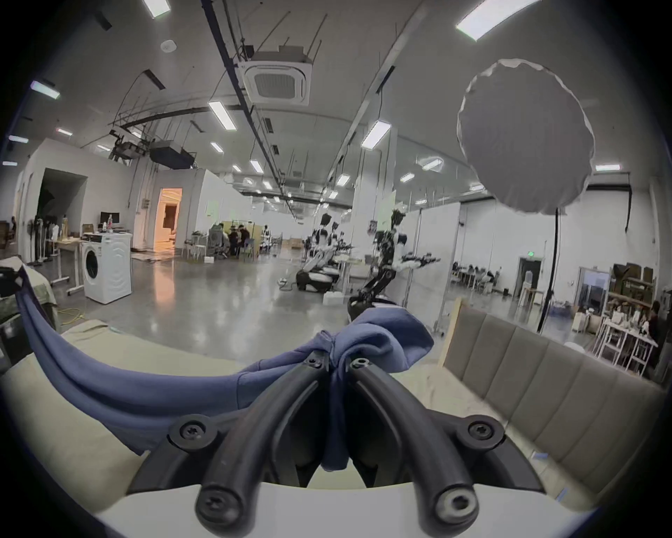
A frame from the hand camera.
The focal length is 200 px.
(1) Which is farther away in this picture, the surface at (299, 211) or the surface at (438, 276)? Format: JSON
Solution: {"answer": "surface at (299, 211)"}
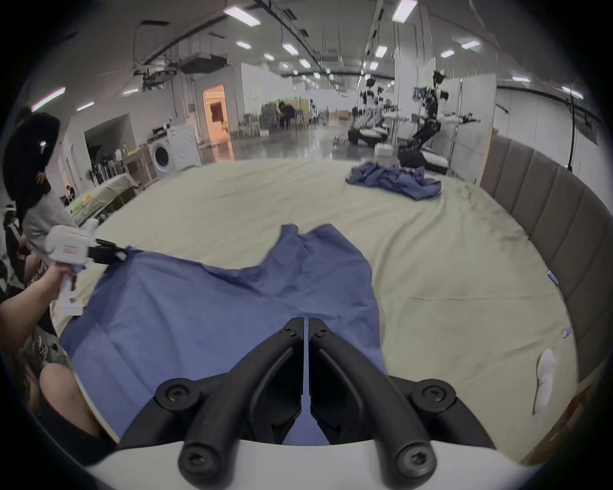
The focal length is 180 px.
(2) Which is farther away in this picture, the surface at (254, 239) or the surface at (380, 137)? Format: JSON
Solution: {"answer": "surface at (380, 137)"}
